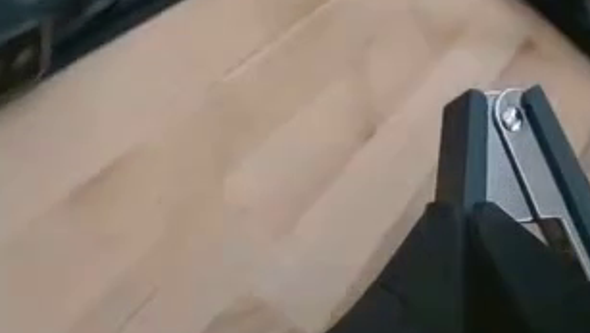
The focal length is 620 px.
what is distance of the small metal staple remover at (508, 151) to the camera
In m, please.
0.125 m
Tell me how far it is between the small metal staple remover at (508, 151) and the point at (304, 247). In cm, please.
24.2 cm
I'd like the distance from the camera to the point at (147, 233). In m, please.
0.332 m
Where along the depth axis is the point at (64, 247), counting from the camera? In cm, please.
31.5 cm
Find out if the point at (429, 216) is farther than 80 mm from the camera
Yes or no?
Yes
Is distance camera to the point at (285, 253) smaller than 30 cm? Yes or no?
No
